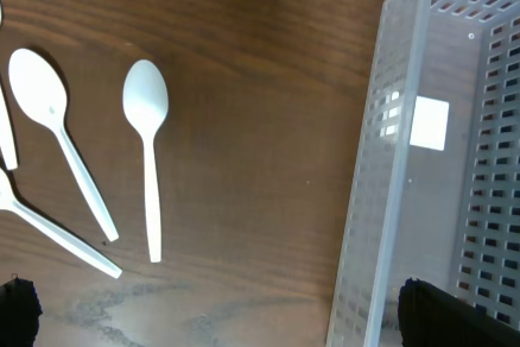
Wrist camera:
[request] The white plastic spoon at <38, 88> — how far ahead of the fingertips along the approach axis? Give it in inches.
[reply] 9.3
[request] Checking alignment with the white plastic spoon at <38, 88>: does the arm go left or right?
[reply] left
